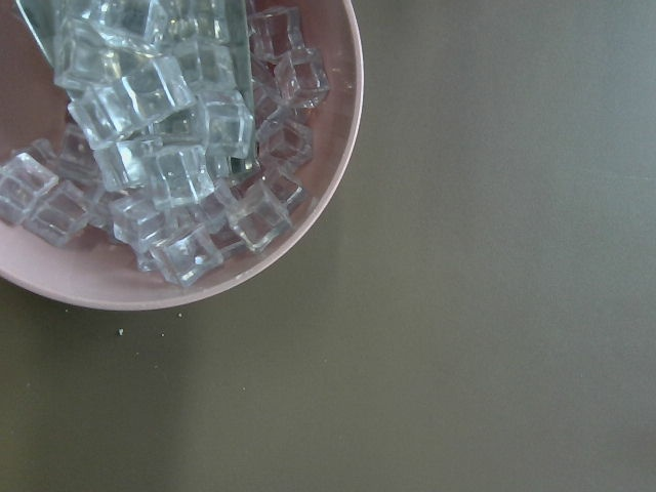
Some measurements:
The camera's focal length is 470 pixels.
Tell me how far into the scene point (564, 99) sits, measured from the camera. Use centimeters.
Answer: Estimated at 31.3 centimeters.
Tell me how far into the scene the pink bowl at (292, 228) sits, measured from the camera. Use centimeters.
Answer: Estimated at 21.8 centimeters.
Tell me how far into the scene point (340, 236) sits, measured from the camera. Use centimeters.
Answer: Estimated at 30.4 centimeters.
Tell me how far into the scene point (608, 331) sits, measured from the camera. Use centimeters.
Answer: Estimated at 32.1 centimeters.
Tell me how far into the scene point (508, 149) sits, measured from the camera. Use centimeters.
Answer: Estimated at 31.1 centimeters.
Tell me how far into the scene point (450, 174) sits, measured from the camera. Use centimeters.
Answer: Estimated at 30.8 centimeters.
